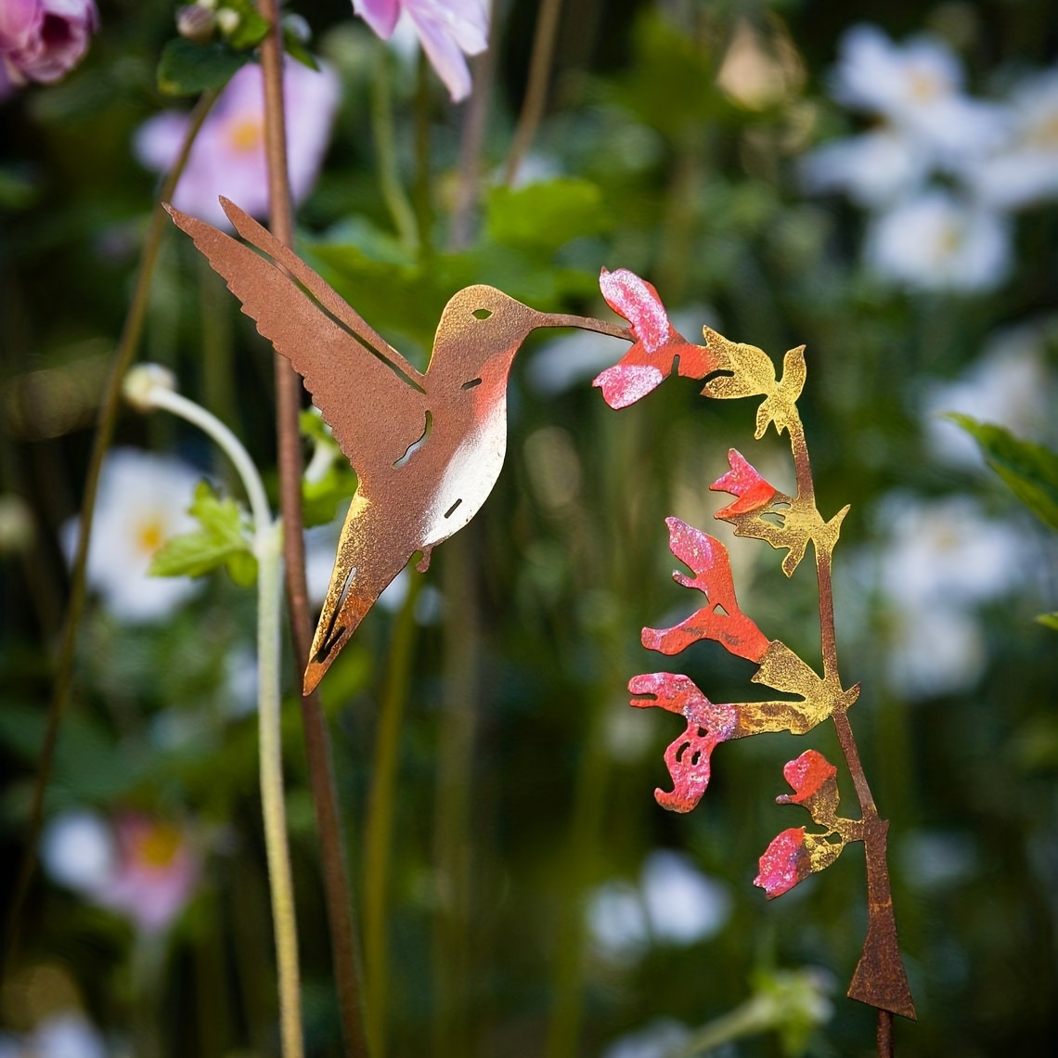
### Need depth of the metal hummingbird garden stake at (465, 458) from the camera.
578 millimeters

### Estimate the camera's range to the metal flower stem at (879, 935).
566 millimeters

### Give me the depth of the hummingbird silhouette.
575 millimeters

### What's the distance to pixel (468, 398) from the camera position?
583 millimeters

### Please compute the straight-line distance between the metal hummingbird garden stake at (465, 458) and the metal flower stem at (879, 935).
210 millimeters

### what is distance of pixel (219, 538) to the camera
659 millimeters

